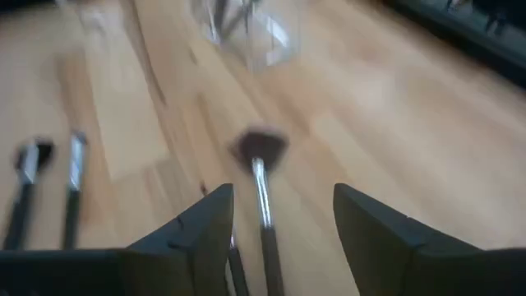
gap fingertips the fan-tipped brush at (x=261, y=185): 6 cm
